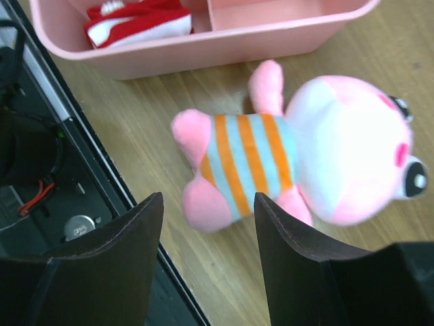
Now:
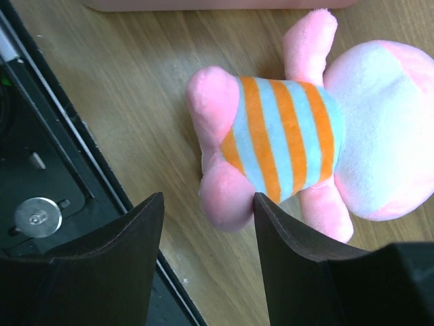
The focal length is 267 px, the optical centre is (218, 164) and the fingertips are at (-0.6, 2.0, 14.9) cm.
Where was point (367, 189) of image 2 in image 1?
[320, 194]
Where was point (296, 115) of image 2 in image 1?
[254, 138]
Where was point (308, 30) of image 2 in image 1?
[261, 76]
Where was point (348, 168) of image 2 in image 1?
[303, 177]
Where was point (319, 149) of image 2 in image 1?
[274, 162]
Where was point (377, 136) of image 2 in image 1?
[317, 148]
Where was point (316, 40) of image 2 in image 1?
[268, 82]
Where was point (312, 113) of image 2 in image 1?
[267, 135]
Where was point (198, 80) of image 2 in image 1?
[176, 119]
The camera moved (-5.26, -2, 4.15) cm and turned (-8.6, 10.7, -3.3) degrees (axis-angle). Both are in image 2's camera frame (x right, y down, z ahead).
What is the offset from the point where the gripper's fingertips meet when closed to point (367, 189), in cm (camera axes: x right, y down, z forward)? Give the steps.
Same point in image 1: (320, 194)
Lens distortion: small
Without the rotation = (320, 194) rotated by (8.6, -10.7, 3.3) degrees = (265, 157)
Parallax in x = 265 - 367 = -102 px
Pixels from centre = 265 - 218 = 47 px
Depth = (focal length * move right - pixels from centre * move ahead) / parallax = (267 * (-5.26) - 47 * 4.15) / (-102) = (-1404.42 - 195.05) / (-102) = -1599.47 / (-102) = 15.7 cm
Right of the camera = (x - centre x) * depth / focal length = (367 - 218) * 15.7 / 267 = 8.8 cm
Down from the camera = (y - centre y) * depth / focal length = (189 - 164) * 15.7 / 267 = 1.5 cm
From the fingertips = (right, down, depth) - fingertips = (8.8, 1.5, 15.7) - (-0.6, 2.0, 14.9) = (9.4, -0.5, 0.8) cm
Would the fingertips close on that exact spot? no
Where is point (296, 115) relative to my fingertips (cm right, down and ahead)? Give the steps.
Same point in image 1: (254, 138)
Lens distortion: small
Without the rotation = (254, 138) rotated by (8.6, -10.7, 3.3) degrees = (207, 98)
Parallax in x = 207 - 296 = -89 px
Pixels from centre = 207 - 218 = -11 px
Depth = (focal length * move right - pixels from centre * move ahead) / parallax = (267 * (-5.26) - (-11) * 4.15) / (-89) = (-1404.42 - (-45.65)) / (-89) = -1358.77 / (-89) = 15.3 cm
Right of the camera = (x - centre x) * depth / focal length = (296 - 218) * 15.3 / 267 = 4.5 cm
Down from the camera = (y - centre y) * depth / focal length = (115 - 164) * 15.3 / 267 = -2.8 cm
From the fingertips = (right, down, depth) - fingertips = (4.5, -2.8, 15.3) - (-0.6, 2.0, 14.9) = (5.1, -4.8, 0.4) cm
Would the fingertips close on that exact spot? no
